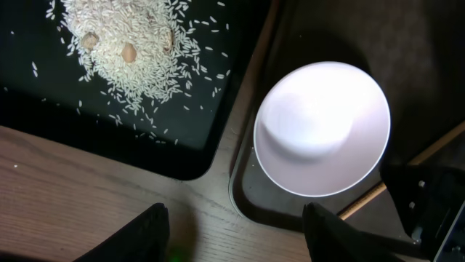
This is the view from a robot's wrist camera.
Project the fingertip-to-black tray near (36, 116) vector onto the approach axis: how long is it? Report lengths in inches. The approach depth from the fingertips to the black tray near (36, 116) is about 5.6 inches.
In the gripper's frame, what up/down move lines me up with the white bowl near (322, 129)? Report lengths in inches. The up/down move of the end effector in its own frame that lines it up with the white bowl near (322, 129) is 1.3 inches down.
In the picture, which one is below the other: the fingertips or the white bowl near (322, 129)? In the picture, the fingertips are below the white bowl near (322, 129).
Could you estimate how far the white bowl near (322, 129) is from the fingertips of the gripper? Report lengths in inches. Measured at the fingertips, my distance to the white bowl is 7.0 inches.
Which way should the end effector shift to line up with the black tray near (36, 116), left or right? To line up with the black tray near (36, 116), the gripper must shift left.
